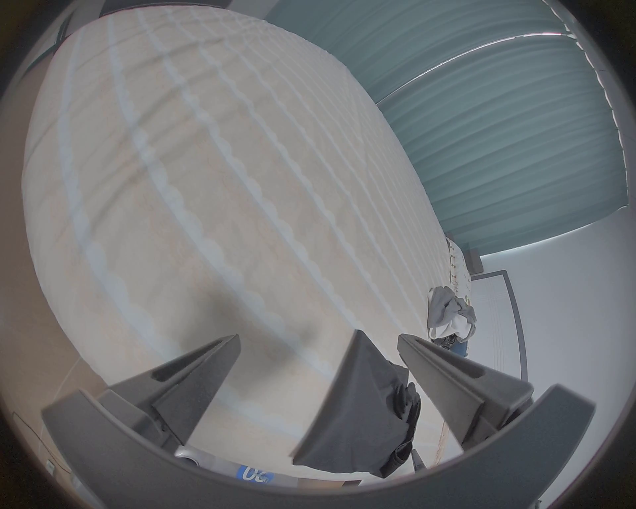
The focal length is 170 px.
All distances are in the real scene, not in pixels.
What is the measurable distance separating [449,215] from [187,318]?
1855 millimetres

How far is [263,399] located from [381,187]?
0.467 m

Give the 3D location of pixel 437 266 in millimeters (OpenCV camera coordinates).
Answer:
(548, 57, 688)

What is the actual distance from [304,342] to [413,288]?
35.9 cm

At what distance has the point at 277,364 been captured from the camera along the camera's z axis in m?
0.144

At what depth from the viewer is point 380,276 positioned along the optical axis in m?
0.300

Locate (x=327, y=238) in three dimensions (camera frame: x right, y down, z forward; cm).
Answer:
(1.3, -2.1, 22.8)

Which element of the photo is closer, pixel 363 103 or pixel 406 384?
pixel 406 384

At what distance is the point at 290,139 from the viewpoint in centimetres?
22.4

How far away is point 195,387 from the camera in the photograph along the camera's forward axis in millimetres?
48

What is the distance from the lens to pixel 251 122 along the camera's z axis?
18.3 cm

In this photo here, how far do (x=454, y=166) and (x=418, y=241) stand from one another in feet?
3.819

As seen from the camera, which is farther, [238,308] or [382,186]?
[382,186]

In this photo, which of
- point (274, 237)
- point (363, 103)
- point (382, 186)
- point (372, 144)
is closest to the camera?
point (274, 237)

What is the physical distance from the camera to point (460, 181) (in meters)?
1.118

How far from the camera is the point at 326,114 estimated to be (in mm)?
324

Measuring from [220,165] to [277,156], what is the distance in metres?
0.079

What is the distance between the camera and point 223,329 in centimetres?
12.2

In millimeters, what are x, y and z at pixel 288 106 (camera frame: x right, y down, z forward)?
(-51, -258, 240)

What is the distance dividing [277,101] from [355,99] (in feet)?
1.829

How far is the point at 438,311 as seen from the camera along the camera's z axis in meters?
0.453

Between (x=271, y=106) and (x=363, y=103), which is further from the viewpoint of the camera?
(x=363, y=103)

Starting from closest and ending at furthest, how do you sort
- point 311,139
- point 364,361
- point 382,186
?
point 364,361
point 311,139
point 382,186
